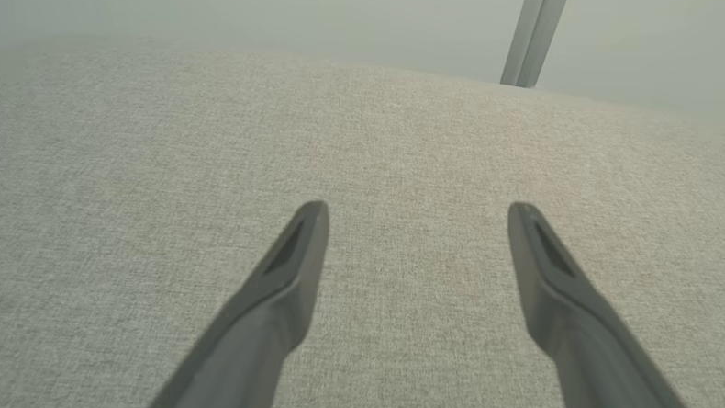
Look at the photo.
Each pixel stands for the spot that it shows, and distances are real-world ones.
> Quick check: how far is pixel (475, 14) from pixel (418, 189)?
I get 55.5 centimeters.
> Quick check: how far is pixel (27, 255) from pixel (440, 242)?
I get 20.1 centimeters.
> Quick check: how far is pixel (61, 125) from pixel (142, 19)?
I get 53.8 centimeters.
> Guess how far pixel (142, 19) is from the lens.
That's 74.8 centimeters.
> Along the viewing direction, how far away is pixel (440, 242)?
24.5 centimeters, roughly.
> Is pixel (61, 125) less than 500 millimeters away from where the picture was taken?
Yes
